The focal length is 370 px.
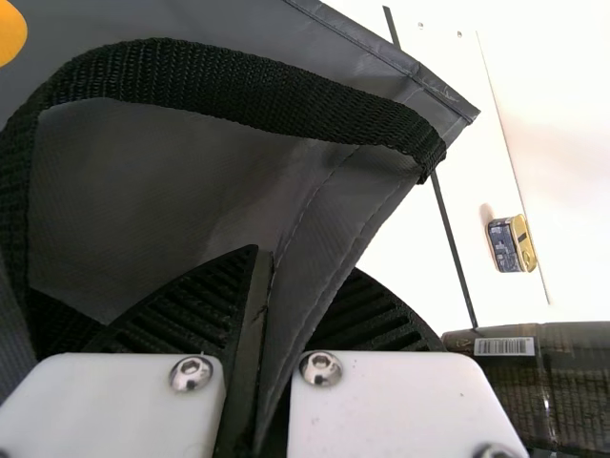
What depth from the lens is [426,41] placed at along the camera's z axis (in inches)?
23.89

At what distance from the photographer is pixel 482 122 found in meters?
0.69

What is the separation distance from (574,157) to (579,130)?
1.91 inches

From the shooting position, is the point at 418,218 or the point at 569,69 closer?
the point at 418,218

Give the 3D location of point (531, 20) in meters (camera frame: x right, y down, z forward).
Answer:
(0.408, -0.365, 0.664)

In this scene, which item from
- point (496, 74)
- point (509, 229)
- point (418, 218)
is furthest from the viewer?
point (496, 74)

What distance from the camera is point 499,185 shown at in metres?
0.70

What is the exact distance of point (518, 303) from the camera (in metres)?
0.68

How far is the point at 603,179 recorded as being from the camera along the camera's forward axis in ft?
2.08

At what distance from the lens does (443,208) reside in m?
0.57

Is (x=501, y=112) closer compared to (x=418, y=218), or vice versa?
(x=418, y=218)

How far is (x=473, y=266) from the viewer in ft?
1.95

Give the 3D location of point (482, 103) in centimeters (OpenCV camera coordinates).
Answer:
(33.7, -22.7, 70.1)

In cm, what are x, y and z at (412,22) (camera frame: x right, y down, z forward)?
(17.1, -32.0, 58.8)

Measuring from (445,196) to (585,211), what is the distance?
30.6 cm

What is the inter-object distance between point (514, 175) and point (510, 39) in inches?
10.10

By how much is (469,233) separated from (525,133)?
269 millimetres

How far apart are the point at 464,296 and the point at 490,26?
1.734 feet

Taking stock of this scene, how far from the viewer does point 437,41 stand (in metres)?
0.63

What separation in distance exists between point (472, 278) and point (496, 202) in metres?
0.17

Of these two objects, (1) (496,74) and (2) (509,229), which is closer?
(2) (509,229)

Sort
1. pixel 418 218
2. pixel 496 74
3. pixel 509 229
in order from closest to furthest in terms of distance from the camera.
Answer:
pixel 418 218, pixel 509 229, pixel 496 74

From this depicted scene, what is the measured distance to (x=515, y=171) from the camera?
0.74 meters
